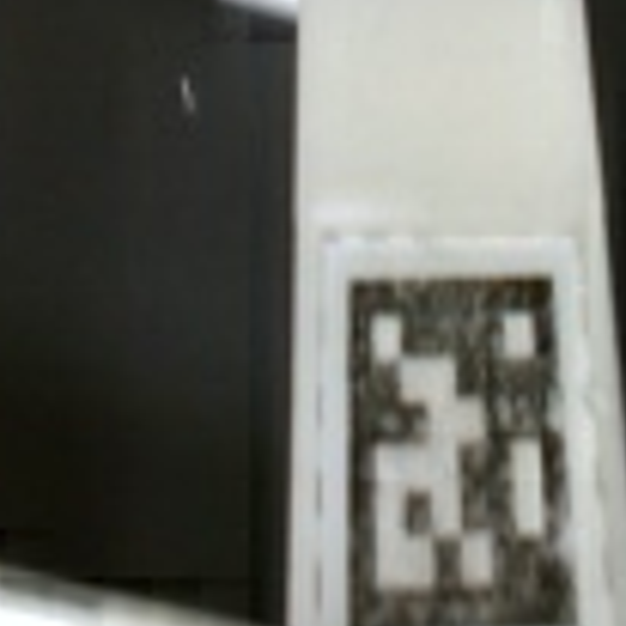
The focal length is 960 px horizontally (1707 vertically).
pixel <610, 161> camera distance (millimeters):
231
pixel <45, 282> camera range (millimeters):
225
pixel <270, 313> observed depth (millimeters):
226
